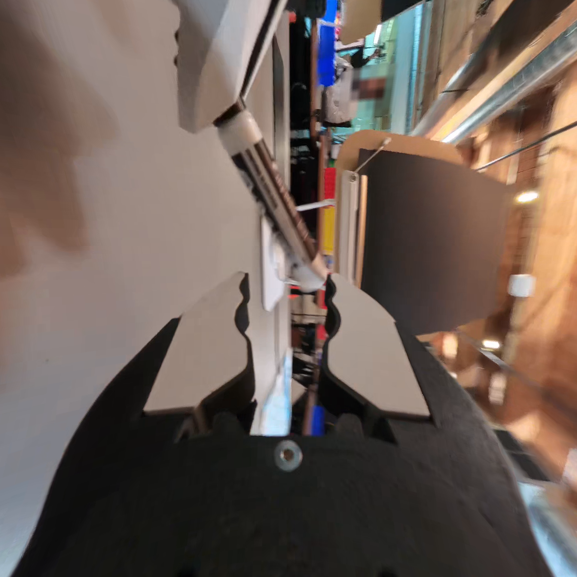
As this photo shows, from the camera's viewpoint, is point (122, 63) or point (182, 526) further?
point (122, 63)

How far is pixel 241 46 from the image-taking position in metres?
0.070

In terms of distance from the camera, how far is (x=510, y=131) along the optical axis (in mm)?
3485

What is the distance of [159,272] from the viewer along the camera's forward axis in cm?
16.1

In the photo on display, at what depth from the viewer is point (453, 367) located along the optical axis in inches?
173.48

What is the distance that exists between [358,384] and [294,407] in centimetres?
271.3

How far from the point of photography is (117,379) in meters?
0.070

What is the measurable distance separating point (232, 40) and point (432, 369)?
0.112 m

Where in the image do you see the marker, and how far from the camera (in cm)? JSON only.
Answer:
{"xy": [274, 199], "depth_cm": 10.9}

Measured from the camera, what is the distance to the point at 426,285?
415mm

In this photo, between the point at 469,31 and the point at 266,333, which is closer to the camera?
the point at 266,333

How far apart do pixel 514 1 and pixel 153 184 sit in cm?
391.8

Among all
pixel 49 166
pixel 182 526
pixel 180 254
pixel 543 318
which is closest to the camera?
pixel 182 526

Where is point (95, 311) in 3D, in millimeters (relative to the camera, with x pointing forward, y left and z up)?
(117, 94, -11)

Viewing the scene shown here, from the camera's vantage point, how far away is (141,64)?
0.141 metres

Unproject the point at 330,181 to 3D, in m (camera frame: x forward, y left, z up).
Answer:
(1.680, -0.293, 0.741)

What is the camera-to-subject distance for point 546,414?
289.8 cm

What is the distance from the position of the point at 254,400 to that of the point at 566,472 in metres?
4.205

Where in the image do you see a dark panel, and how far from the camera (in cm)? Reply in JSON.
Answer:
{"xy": [431, 243], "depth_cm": 40.4}
